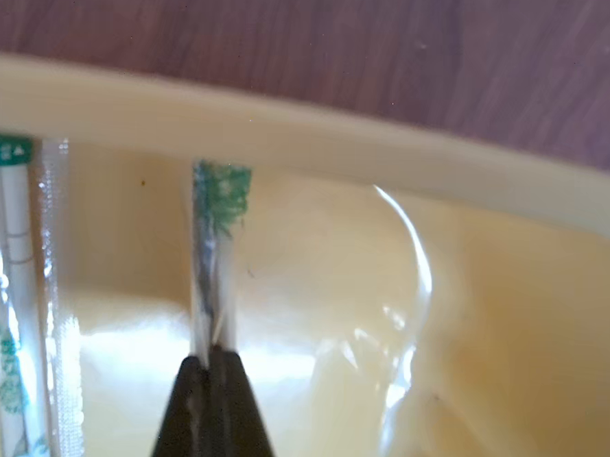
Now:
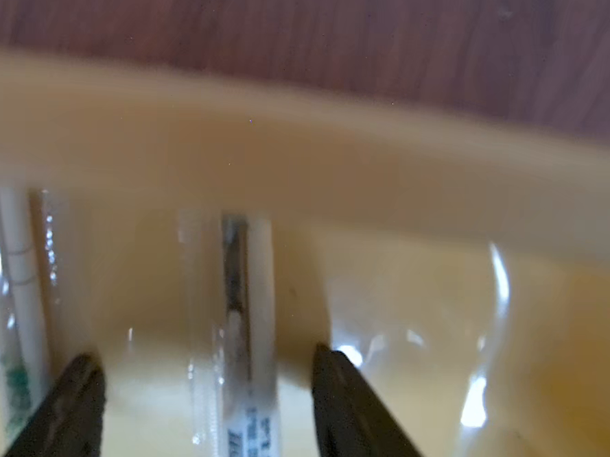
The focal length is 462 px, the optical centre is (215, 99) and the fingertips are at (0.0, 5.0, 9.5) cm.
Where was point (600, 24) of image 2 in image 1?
[496, 56]
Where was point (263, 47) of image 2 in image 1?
[228, 67]
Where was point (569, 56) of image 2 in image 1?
[472, 80]
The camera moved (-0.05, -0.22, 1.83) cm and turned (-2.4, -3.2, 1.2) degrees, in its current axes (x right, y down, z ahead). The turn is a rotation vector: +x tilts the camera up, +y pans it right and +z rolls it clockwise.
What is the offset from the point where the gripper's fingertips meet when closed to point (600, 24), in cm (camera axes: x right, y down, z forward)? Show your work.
Same point in image 1: (496, 56)
Lens distortion: small
With the camera's turn undone = (496, 56) rotated by (2.4, 3.2, -1.2) degrees = (533, 28)
Shift in x = 533 - 600 = -67 px
Pixels from centre = 533 - 215 = 318 px
Depth = (focal length * move right - pixels from centre * move ahead) / shift = (462 * (-0.05) - 318 * 1.83) / (-67) = (-23.1 - 581.94) / (-67) = -605.04 / (-67) = 9.0 cm
Right of the camera = (x - centre x) * depth / focal length = (600 - 215) * 9.0 / 462 = 7.5 cm
Down from the camera = (y - centre y) * depth / focal length = (24 - 99) * 9.0 / 462 = -1.5 cm
Offset = (right, down, depth) - fingertips = (7.5, -1.5, 9.0) - (0.0, 5.0, 9.5) = (7.5, -6.5, -0.5) cm
Is that point where the fingertips would close? no
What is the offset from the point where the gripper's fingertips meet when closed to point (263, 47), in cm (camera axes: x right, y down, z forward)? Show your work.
Same point in image 1: (228, 67)
Lens distortion: small
With the camera's turn undone = (228, 67) rotated by (2.4, 3.2, -1.2) degrees = (253, 47)
Shift in x = 253 - 263 = -10 px
Pixels from centre = 253 - 215 = 38 px
Depth = (focal length * move right - pixels from centre * move ahead) / shift = (462 * (-0.05) - 38 * 1.83) / (-10) = (-23.1 - 69.54) / (-10) = -92.64 / (-10) = 9.3 cm
Right of the camera = (x - centre x) * depth / focal length = (263 - 215) * 9.3 / 462 = 1.0 cm
Down from the camera = (y - centre y) * depth / focal length = (47 - 99) * 9.3 / 462 = -1.0 cm
Offset = (right, down, depth) - fingertips = (1.0, -1.0, 9.3) - (0.0, 5.0, 9.5) = (1.0, -6.0, -0.2) cm
Is that point where the fingertips would close? no
